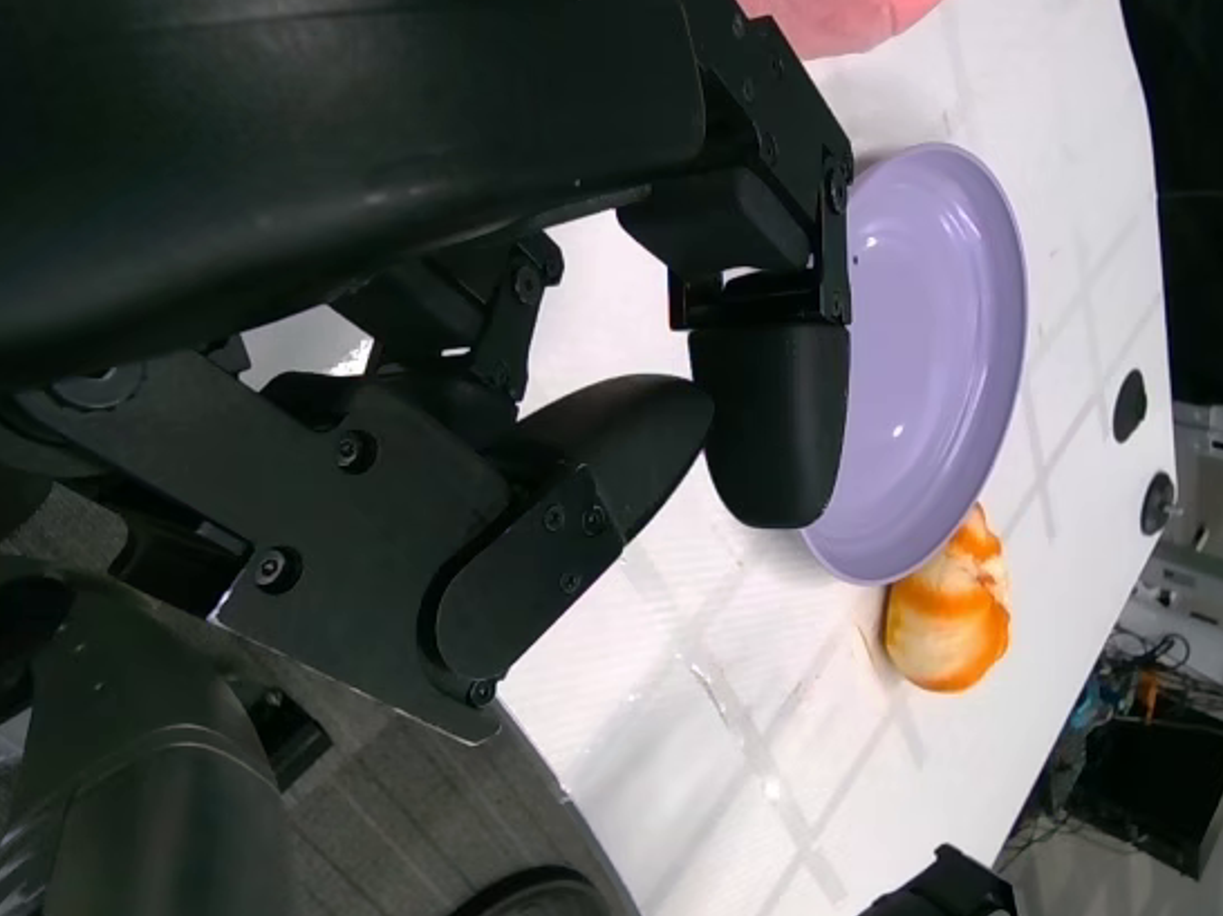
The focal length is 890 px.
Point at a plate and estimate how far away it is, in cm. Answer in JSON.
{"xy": [935, 242], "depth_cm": 42.4}
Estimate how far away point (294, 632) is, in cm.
8.2
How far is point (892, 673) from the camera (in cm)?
49.2
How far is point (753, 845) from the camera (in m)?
0.427
